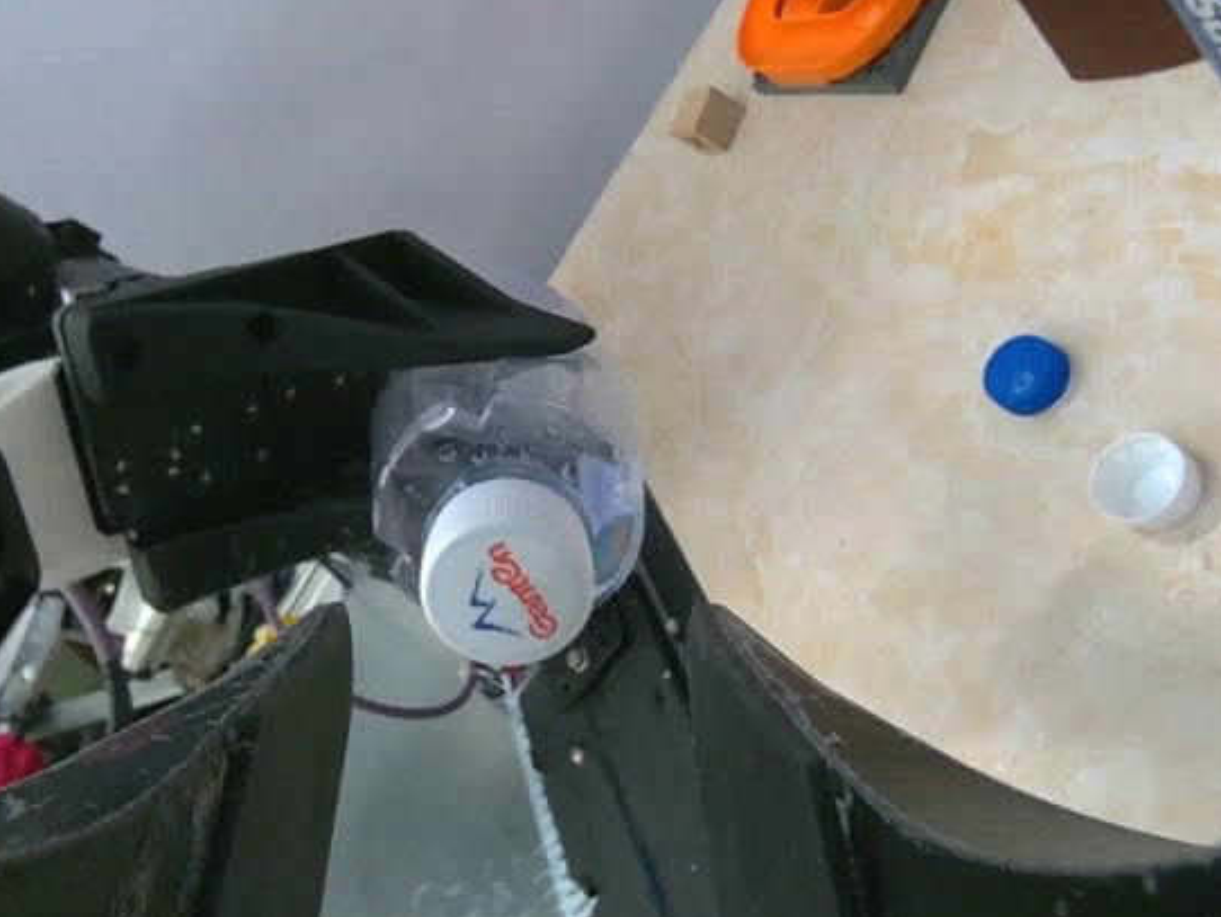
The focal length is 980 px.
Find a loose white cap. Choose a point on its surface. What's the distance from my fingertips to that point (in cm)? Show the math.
Where the fingertips would meet: at (521, 621), depth ~ 14.9 cm
Loose white cap: at (1147, 485), depth ~ 32.7 cm
Ahead = object depth - fingertip depth = 32.7 - 14.9 = 17.8 cm
Right of the fingertips ~ 20.7 cm
Down from the fingertips ~ -2.1 cm
Total distance = sqrt(ahead**2 + right**2 + down**2) = sqrt(17.8**2 + 20.7**2 + (-2.1)**2) = 27.4 cm
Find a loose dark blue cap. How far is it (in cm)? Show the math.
Position in the image: (1026, 375)
Edge pixels: (997, 404), (1056, 346)
Span in pixels = sqrt((1056 - 997)**2 + (404 - 346)**2) = 83 px
Real span ~ 3.0 cm
Depth = focal length * real span / span in pixels = 980 * 3.0 / 83 = 35.4 cm
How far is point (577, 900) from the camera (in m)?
0.505
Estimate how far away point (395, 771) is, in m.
0.729
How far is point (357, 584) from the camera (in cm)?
92.3
